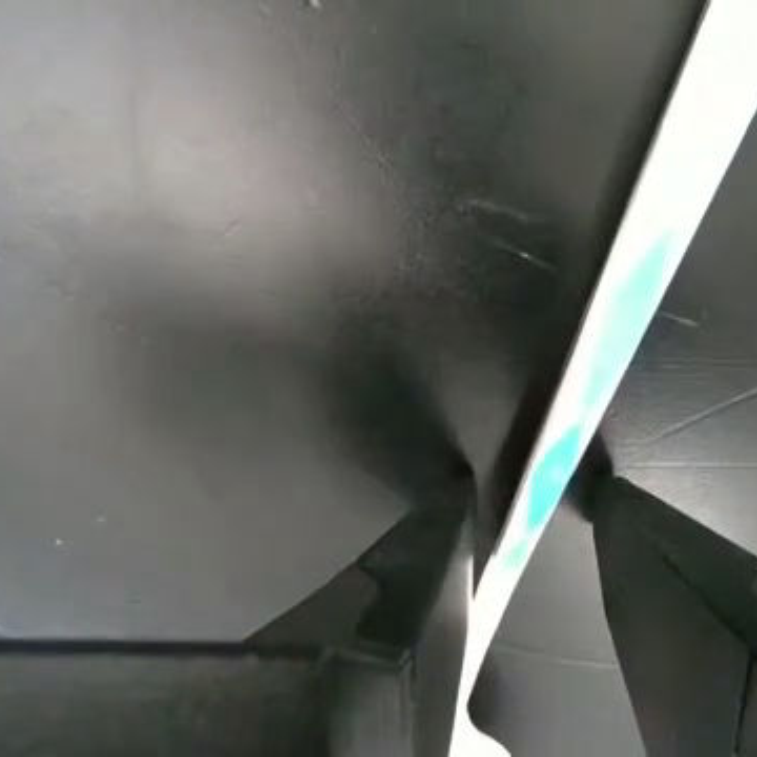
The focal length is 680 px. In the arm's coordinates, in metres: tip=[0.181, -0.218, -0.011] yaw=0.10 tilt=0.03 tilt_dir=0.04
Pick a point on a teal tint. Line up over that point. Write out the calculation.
Teal tint: pixel (598, 379)
Spot straight below the gripper: (529, 503)
Offset right in the picture ≈ 0.010 m
Offset up in the picture ≈ 0.022 m
Picture right, in the arm's axes = (cos(yaw), sin(yaw)) = (cos(0.10), sin(0.10)) = (0.995, 0.100)
Picture up, in the arm's axes = (-sin(yaw), cos(yaw)) = (-0.100, 0.995)
Move = offset right · picture right + offset up · picture up = 0.010 · (0.995, 0.100) + 0.022 · (-0.100, 0.995) = (0.008, 0.023) m
Goal = tip + move = (0.181, -0.218) + (0.008, 0.023) = (0.189, -0.195) m
Distance to move = √(0.008² + 0.023²) = 0.024 m
Lined up to begin with (within 0.02 m)? 0.024 ≥ 0.02, so no
